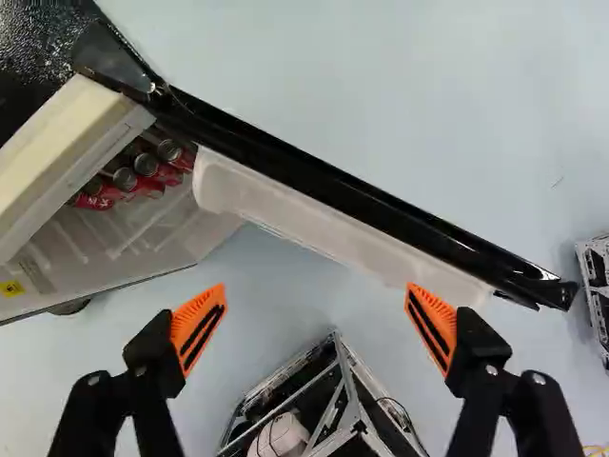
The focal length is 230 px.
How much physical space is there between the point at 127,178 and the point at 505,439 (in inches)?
69.25

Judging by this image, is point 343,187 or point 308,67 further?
point 308,67

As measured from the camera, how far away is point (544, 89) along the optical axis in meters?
1.016

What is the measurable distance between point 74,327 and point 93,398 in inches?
53.40

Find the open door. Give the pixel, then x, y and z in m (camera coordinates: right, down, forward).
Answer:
(343, 181), at (0.028, -0.056, 0.222)

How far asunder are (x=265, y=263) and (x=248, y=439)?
599 millimetres

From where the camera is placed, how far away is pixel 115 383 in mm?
106

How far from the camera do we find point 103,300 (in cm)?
97.9

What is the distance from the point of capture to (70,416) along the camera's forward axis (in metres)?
0.085

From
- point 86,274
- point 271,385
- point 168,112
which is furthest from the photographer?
point 271,385

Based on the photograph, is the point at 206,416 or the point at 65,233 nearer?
the point at 65,233

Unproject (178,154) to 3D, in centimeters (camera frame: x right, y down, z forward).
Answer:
(-29.6, -18.3, 49.5)

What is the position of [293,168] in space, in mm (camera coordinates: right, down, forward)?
(-20, -68, 223)

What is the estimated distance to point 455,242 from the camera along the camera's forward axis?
225 mm

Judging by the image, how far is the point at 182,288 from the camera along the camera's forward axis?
986 millimetres

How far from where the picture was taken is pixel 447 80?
1.014 m

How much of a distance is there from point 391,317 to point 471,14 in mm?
1431

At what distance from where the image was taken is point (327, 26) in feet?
3.274
